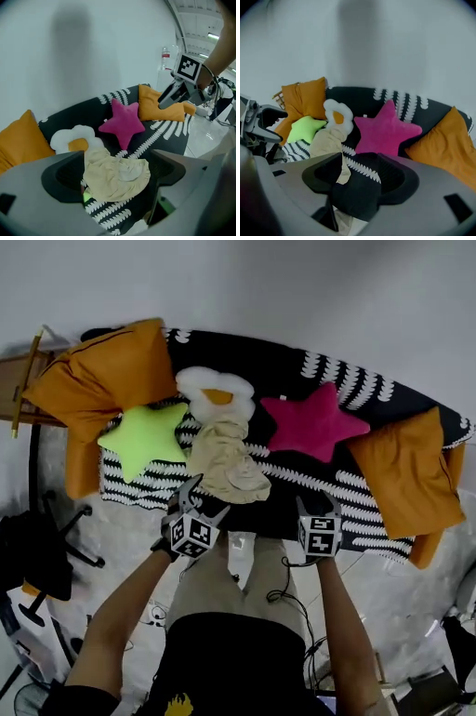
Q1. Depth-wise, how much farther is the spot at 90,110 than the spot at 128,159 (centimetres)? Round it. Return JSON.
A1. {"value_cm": 8}

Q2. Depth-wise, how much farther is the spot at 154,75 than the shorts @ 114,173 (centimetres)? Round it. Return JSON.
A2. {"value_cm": 63}

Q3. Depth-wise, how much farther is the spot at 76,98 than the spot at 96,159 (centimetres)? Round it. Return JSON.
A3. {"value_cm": 6}

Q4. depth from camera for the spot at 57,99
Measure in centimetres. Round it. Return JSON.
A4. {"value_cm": 33}

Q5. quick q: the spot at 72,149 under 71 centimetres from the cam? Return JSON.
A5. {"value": true}

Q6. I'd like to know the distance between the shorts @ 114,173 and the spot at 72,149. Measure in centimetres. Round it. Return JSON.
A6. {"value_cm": 29}

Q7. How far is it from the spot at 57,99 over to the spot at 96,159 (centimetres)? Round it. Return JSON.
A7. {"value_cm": 42}

